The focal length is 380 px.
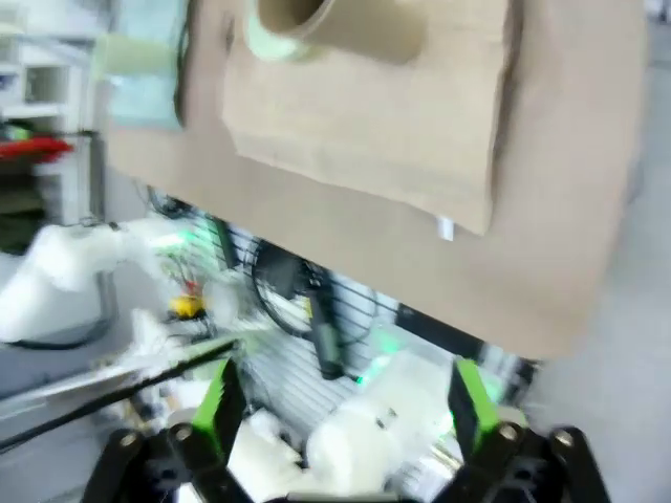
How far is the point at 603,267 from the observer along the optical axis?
0.288 meters

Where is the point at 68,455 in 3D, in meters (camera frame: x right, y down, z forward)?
(-2.479, 1.777, 2.503)

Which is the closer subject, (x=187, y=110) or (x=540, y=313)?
(x=540, y=313)

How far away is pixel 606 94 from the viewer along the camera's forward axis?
0.253 m

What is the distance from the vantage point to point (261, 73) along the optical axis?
1.570ft

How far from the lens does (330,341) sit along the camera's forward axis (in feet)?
2.244

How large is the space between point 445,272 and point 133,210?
10.403 ft

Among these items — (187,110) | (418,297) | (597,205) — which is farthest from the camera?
(187,110)

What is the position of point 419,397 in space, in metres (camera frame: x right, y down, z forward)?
(0.111, 0.192, 0.502)

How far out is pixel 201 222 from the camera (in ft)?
3.036

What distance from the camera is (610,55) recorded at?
239 millimetres

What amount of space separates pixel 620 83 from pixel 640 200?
94.9cm

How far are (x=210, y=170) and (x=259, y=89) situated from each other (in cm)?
19.0

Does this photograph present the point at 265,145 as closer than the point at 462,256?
No

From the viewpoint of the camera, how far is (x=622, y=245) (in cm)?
96.9

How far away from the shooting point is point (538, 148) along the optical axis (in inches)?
12.04

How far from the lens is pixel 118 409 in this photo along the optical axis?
2635 millimetres

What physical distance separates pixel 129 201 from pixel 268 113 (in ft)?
9.931

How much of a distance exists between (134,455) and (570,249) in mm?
353

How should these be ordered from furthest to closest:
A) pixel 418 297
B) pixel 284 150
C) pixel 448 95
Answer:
pixel 284 150 → pixel 418 297 → pixel 448 95

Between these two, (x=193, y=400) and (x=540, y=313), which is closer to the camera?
(x=540, y=313)

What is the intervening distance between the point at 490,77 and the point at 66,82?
4345 millimetres

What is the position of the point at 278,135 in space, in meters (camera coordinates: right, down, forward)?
(-0.083, -0.166, 0.485)
